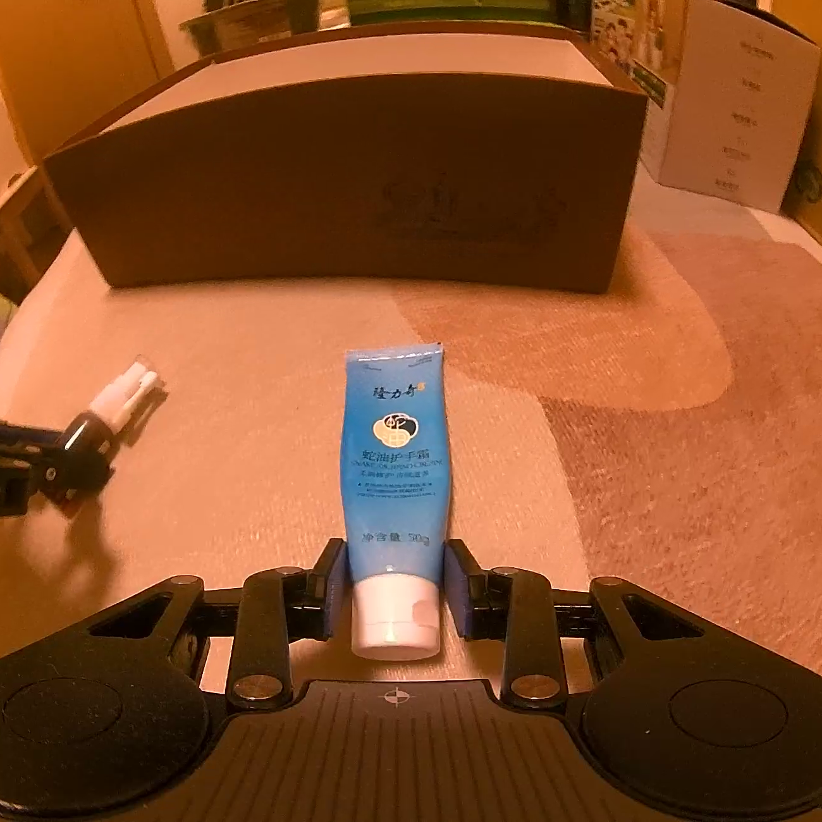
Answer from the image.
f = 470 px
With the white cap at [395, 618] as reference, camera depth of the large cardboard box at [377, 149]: farther.
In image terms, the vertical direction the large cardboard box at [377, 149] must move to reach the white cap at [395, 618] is down.
